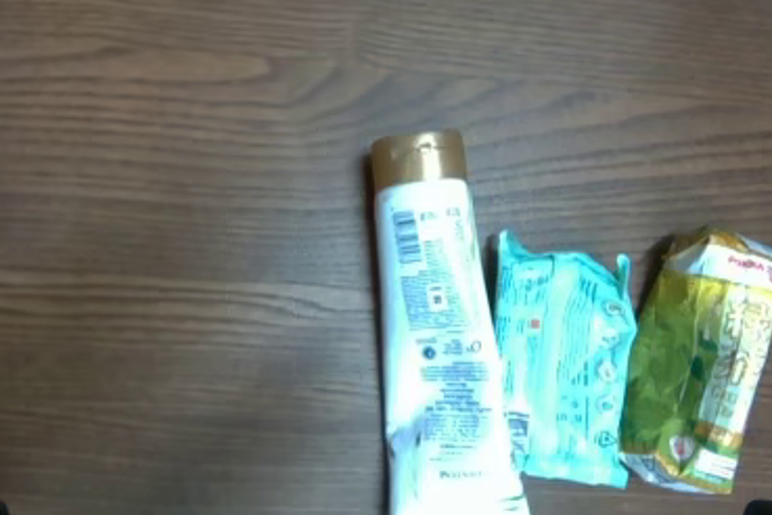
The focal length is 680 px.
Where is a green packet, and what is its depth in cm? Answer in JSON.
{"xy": [561, 298], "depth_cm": 36.2}
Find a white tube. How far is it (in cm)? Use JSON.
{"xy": [455, 497], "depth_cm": 34.5}
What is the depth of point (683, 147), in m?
0.401
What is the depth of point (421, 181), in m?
0.334
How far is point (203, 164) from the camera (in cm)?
36.6
